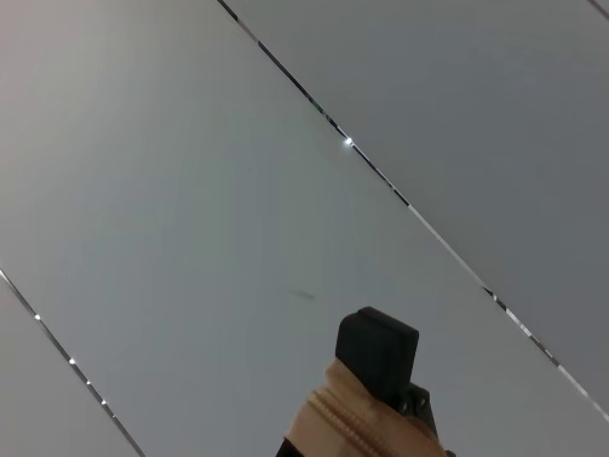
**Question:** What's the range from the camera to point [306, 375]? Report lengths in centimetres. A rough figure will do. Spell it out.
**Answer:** seventy-six centimetres

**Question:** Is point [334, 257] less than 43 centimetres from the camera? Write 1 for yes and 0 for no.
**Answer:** 0

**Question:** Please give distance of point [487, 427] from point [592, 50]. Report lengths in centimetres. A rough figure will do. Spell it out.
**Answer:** thirty-eight centimetres

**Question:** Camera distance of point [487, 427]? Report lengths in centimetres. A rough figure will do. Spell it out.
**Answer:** seventy-six centimetres

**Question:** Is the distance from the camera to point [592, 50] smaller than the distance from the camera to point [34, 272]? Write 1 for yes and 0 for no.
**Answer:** 1

